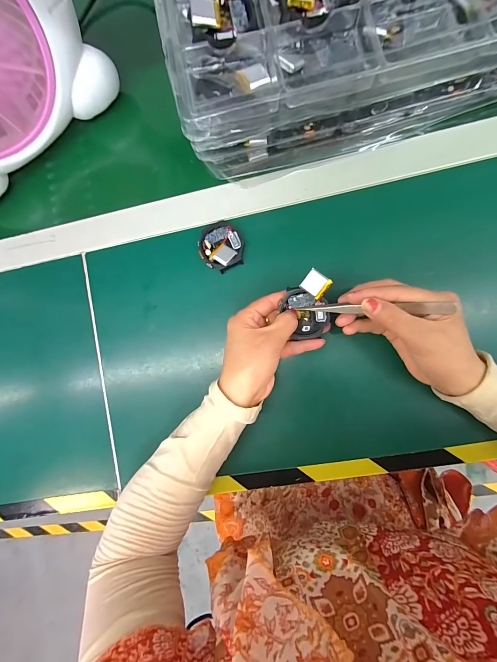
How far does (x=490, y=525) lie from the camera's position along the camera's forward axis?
0.257 m

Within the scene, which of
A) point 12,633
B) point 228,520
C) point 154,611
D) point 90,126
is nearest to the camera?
point 154,611

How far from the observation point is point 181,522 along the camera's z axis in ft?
0.923

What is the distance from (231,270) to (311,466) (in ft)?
0.765

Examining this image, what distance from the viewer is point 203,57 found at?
9.41 inches

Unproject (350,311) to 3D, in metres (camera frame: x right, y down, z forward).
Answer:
(0.094, -0.018, 0.271)

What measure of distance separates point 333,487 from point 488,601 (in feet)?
0.742

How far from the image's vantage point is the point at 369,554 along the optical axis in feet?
0.790

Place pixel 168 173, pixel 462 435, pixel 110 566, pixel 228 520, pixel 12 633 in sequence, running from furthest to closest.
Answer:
pixel 12 633 > pixel 168 173 > pixel 228 520 > pixel 462 435 > pixel 110 566

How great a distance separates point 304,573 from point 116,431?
0.804 feet

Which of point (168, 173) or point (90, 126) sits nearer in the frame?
point (90, 126)

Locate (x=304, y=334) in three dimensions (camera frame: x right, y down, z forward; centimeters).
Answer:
(5.7, 0.4, 29.5)

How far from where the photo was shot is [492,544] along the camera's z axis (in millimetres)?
236

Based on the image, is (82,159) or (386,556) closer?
(386,556)

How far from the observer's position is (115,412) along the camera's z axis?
1.138 ft

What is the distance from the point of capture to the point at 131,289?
34.5 centimetres

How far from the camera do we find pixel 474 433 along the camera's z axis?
28.7 centimetres

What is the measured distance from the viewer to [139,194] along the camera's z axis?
52.7 cm

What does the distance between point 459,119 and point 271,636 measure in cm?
48.2

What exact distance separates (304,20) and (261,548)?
1.410 ft

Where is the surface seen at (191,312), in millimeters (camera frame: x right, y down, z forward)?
(-66, -21, 337)

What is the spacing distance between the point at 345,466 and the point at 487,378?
0.160m

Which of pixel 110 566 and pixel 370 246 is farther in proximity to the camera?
pixel 370 246
